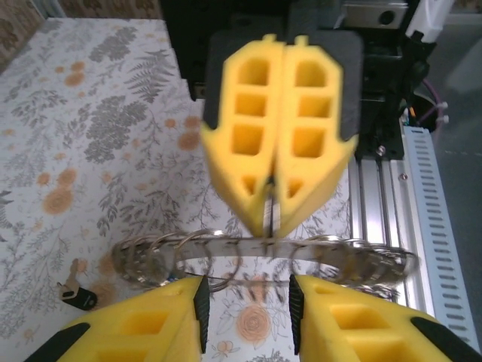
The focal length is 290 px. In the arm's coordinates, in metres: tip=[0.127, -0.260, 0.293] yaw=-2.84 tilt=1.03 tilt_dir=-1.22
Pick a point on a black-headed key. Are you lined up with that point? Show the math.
Black-headed key: pixel (75, 292)
Going straight down, the gripper lands at: (267, 346)
Error right in the picture ≈ -0.240 m
Error up in the picture ≈ 0.060 m
Picture right, in the arm's axes = (cos(yaw), sin(yaw)) = (cos(-2.84), sin(-2.84)) = (-0.955, -0.297)
Picture up, in the arm's axes = (-sin(yaw), cos(yaw)) = (0.297, -0.955)
Move = error right · picture right + error up · picture up = -0.240 · (-0.955, -0.297) + 0.060 · (0.297, -0.955) = (0.247, 0.014) m
Target = tip + move = (0.127, -0.260) + (0.247, 0.014) = (0.374, -0.246) m
Length of the move = √(0.247² + 0.014²) = 0.247 m
Lined up (within 0.02 m)? 0.247 ≥ 0.02, so no
